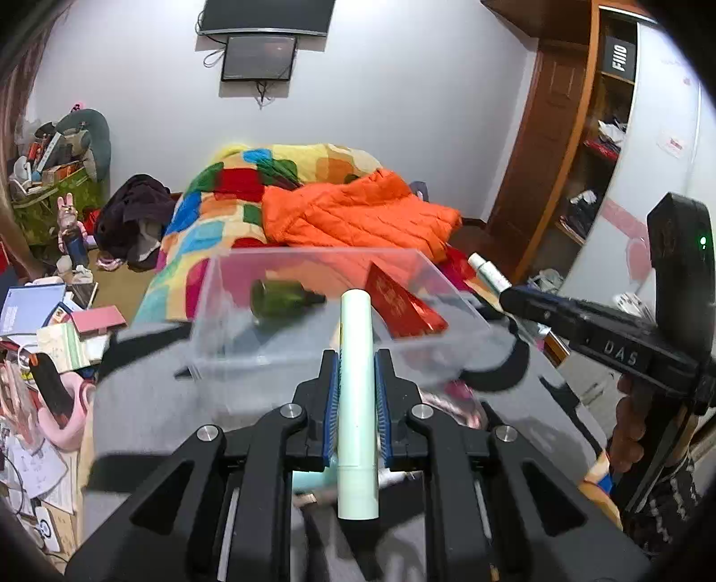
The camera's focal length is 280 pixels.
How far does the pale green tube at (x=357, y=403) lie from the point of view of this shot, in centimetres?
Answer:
10.6 centimetres
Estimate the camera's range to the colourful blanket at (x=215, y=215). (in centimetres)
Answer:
64.7 centimetres
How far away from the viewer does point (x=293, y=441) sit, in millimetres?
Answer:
69 millimetres
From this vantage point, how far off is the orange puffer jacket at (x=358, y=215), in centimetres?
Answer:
62.9 centimetres
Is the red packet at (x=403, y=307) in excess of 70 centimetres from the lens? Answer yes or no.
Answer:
no
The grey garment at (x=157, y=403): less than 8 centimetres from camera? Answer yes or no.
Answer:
no
